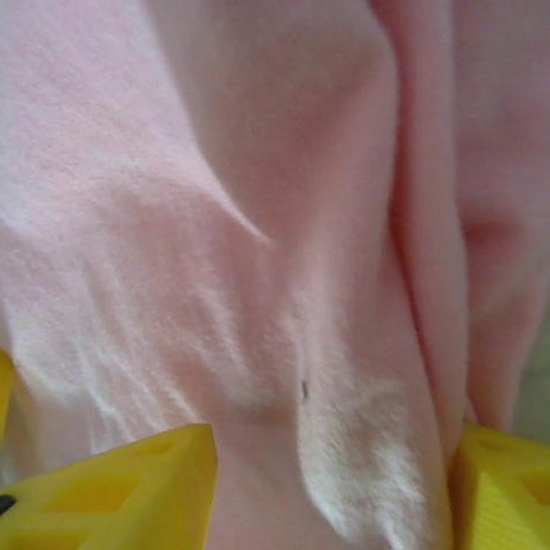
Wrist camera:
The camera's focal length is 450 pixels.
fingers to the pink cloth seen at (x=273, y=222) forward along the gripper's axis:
0.7in
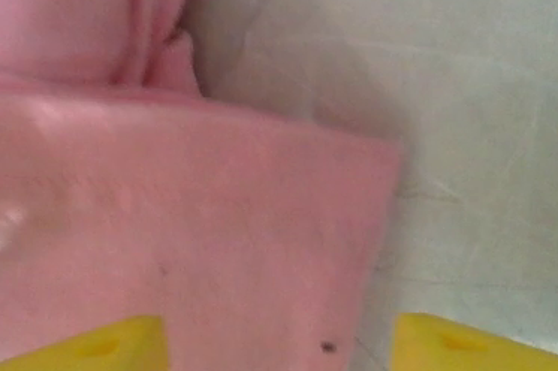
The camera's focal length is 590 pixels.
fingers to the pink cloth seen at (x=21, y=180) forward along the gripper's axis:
0.8in
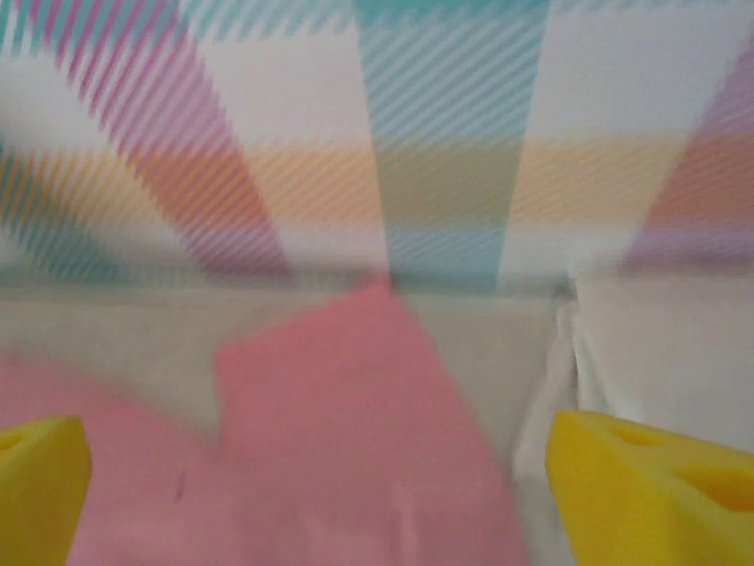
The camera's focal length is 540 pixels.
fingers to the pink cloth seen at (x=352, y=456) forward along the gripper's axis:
8.5in
